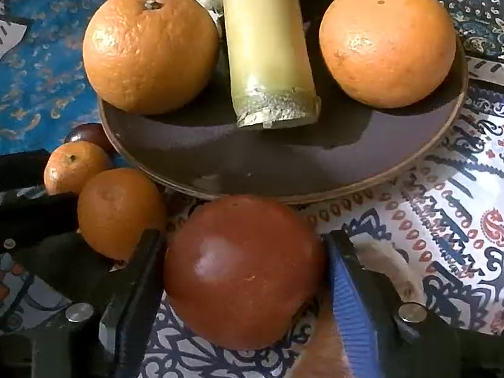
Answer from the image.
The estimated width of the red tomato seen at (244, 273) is 4.4 cm.
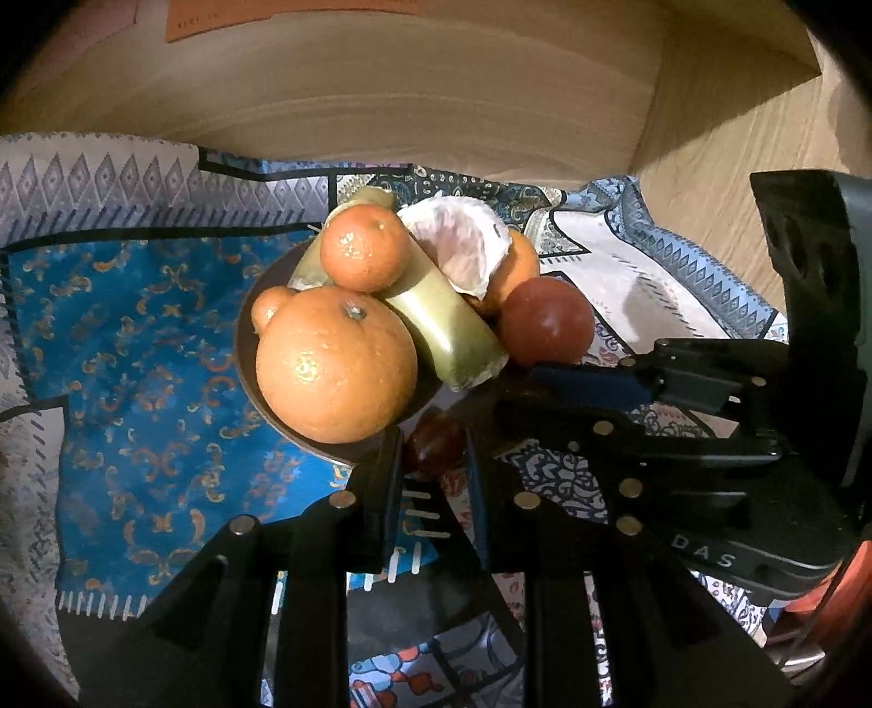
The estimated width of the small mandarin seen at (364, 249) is 3.5 cm.
